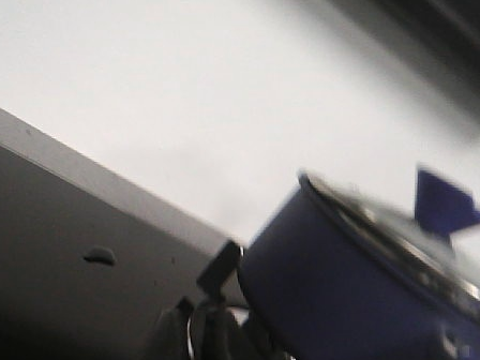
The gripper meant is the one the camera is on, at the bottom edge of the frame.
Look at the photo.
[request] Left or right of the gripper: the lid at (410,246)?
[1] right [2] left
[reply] 1
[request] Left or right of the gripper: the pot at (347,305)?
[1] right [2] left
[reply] 1
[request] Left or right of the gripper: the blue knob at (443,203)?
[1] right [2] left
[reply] 1
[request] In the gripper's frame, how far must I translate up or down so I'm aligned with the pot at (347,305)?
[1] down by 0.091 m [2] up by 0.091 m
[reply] 1
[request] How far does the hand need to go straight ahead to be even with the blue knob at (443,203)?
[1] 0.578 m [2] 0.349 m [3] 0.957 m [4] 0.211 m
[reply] 4
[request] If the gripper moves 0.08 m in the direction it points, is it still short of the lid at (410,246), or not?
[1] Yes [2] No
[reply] 1
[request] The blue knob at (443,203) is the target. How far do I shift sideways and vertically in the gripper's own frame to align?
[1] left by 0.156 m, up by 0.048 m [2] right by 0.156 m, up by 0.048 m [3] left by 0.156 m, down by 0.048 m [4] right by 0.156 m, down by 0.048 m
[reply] 4
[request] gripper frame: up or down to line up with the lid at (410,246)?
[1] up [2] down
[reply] 2
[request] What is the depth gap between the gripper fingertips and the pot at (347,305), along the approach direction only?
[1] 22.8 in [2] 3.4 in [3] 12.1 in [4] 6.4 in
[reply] 4
